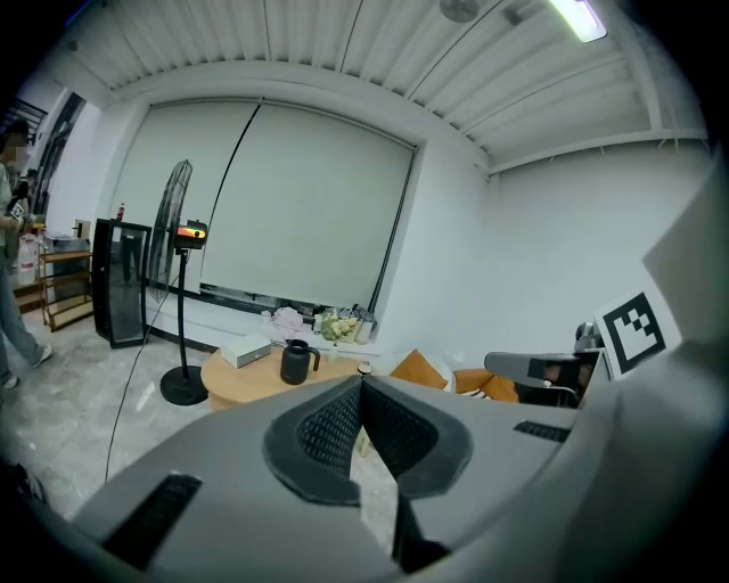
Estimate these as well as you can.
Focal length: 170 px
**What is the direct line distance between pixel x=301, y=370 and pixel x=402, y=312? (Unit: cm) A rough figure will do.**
About 107 cm.

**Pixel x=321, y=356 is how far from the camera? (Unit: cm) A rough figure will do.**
About 102 cm.

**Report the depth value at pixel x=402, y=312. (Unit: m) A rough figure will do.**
About 1.56 m.

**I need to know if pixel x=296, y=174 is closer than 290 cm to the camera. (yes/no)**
Yes.

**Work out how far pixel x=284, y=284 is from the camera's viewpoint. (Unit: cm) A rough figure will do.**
About 145 cm.

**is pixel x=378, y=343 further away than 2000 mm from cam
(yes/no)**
No.

